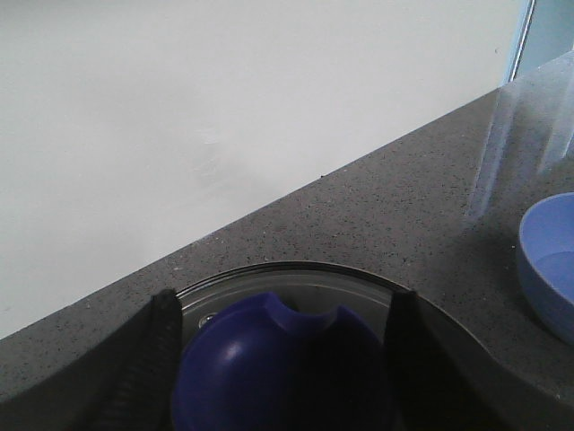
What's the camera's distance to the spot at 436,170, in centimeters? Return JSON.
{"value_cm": 53.6}
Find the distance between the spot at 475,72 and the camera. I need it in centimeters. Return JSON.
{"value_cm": 63.0}
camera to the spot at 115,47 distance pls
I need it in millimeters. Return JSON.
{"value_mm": 309}
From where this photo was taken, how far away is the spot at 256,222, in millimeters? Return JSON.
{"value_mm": 472}
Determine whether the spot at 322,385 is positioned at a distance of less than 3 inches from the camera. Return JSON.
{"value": false}
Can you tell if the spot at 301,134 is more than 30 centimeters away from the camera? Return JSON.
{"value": true}
